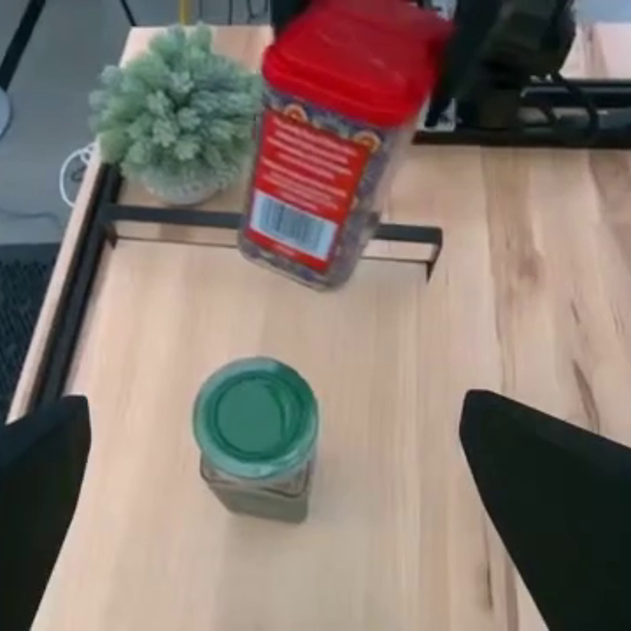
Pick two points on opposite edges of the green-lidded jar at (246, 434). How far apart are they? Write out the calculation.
Physical size ≈ 4.2 cm
Opposite edges: (195, 428), (315, 444)
Apparent size = √((315 - 195)² + (444 - 428)²) = 121 px
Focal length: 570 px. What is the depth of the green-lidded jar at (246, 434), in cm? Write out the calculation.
Distance = focal length × physical size / apparent size = 570 × 4.2 / 121 = 19.8 cm
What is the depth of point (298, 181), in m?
0.182
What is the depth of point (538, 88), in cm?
56.1
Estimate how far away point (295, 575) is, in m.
0.271
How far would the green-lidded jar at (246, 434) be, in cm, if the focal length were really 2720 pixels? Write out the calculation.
Distance = focal length × physical size / apparent size = 2720 × 4.2 / 121 = 94.4 cm
